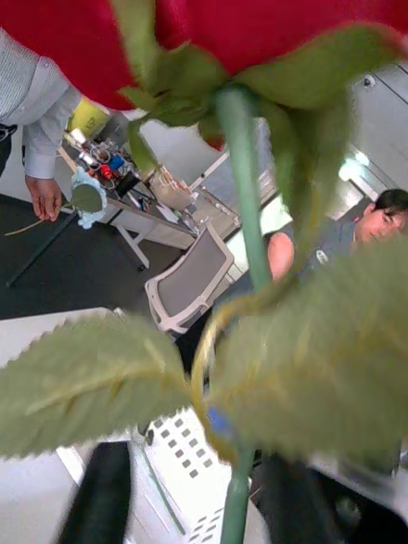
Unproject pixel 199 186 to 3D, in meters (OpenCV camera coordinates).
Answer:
(-0.042, -0.845, 3.602)

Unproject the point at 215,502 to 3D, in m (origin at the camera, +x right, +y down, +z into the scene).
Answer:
(0.023, 0.462, 0.721)

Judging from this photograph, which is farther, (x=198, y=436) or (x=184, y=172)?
(x=184, y=172)

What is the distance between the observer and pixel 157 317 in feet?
6.815

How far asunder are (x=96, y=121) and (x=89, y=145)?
0.174 m

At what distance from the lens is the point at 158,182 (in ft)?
8.712

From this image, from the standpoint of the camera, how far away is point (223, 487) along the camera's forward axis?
73.8 centimetres

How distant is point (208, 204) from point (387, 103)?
2001mm

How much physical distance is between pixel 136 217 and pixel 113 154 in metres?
1.326

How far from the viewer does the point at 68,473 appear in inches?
22.34

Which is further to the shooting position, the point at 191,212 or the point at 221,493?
the point at 191,212

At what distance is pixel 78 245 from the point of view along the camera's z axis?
2.825 m

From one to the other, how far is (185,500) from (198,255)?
4.927 feet

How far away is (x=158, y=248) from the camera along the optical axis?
425.4cm

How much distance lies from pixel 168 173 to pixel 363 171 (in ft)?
10.137

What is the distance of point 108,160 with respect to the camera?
2.189m

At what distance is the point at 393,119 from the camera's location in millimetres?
3424

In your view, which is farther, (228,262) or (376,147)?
(376,147)

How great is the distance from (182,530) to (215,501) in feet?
0.310

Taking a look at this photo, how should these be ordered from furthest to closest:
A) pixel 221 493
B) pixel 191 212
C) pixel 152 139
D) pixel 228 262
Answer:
pixel 191 212
pixel 152 139
pixel 228 262
pixel 221 493

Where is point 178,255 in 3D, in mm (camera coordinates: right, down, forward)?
(-325, -213, 4640)

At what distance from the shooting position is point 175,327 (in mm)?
1937

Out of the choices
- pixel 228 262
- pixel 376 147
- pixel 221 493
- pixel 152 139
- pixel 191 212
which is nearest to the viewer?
pixel 221 493
